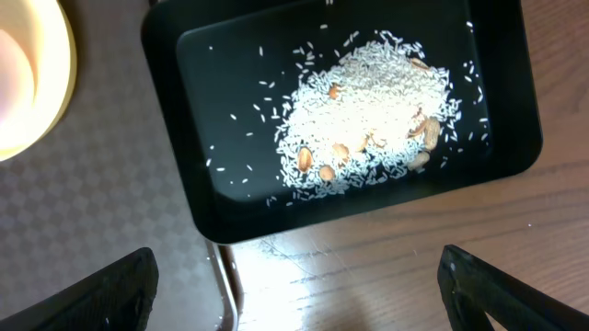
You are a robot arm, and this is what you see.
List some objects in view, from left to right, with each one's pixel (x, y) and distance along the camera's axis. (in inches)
- yellow bowl: [41, 28], 9.5 in
- gray placemat: [104, 185], 10.4 in
- black rectangular tray: [209, 62], 10.0 in
- white rice pile: [349, 124], 10.0 in

